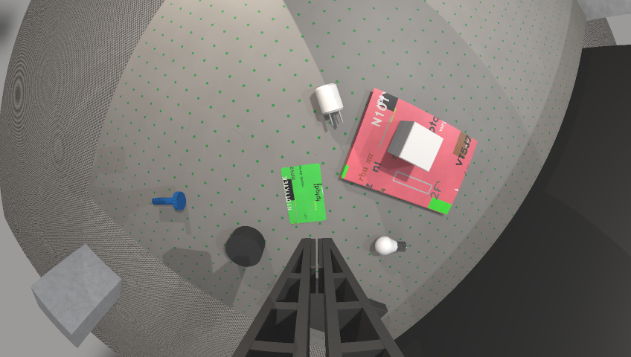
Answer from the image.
How far does the card @ column 303, row 193 lie from the point of view of this shot? Around 323 millimetres.
Is the cube @ column 415, row 144 or the bulb @ column 389, row 245 the nearer one? The cube.
Determine whether the plug @ column 330, row 101 is located at a distance greater than 400 millimetres from the camera. Answer yes or no. No.
Distance of the surface at column 461, row 45 from the lens? Around 266 millimetres.
closer to camera: the surface at column 406, row 337 or the cap @ column 245, row 246? The cap @ column 245, row 246.
